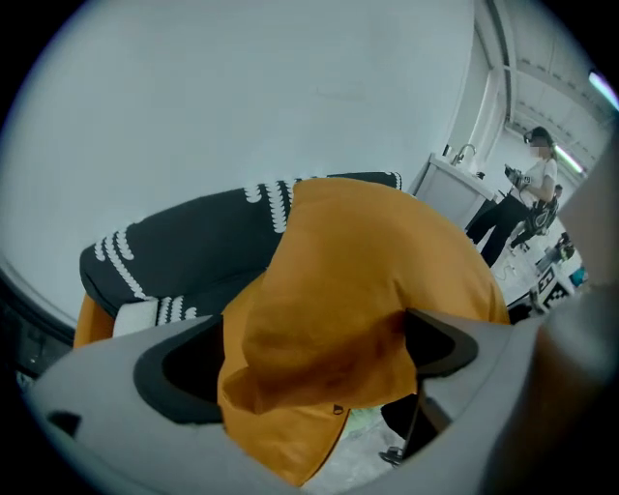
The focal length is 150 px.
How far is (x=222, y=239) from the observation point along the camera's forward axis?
0.419 m

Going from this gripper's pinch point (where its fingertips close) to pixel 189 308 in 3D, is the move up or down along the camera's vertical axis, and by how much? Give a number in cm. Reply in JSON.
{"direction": "down", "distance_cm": 16.5}

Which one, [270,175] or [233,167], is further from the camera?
[270,175]

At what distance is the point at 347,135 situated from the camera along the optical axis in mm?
472

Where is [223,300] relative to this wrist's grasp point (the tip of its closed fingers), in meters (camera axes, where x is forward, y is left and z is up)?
(0.334, 0.313, -0.135)

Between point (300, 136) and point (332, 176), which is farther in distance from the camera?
point (332, 176)

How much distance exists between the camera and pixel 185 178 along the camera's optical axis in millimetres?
323

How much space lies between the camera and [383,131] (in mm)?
511

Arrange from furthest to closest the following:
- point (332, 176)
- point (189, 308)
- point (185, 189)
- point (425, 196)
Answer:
point (425, 196), point (332, 176), point (189, 308), point (185, 189)

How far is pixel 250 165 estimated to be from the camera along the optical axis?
402 millimetres

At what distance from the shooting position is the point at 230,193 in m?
0.399

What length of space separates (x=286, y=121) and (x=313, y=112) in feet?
0.313

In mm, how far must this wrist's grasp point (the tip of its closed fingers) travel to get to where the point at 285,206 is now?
419

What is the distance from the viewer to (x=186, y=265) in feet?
1.285

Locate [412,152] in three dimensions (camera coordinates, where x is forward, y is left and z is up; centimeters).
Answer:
(67.9, -59.6, 55.9)

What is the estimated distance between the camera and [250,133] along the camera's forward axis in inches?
13.33

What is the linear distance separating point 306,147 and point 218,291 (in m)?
0.596

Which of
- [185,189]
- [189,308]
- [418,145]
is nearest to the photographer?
[185,189]

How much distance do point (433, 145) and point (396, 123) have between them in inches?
20.58

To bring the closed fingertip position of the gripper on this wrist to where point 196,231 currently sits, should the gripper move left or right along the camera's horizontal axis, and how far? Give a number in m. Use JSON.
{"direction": "left", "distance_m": 0.356}

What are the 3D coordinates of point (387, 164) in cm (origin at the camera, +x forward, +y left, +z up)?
(66.6, -39.7, 43.1)

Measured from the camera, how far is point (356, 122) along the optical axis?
1.448 feet

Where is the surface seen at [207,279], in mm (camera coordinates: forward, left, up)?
(453, 376, -122)

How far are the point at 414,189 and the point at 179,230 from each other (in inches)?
55.48

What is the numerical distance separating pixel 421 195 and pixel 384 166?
0.578 metres

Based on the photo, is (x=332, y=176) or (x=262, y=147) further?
(x=332, y=176)

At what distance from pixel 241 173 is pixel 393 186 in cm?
71.6
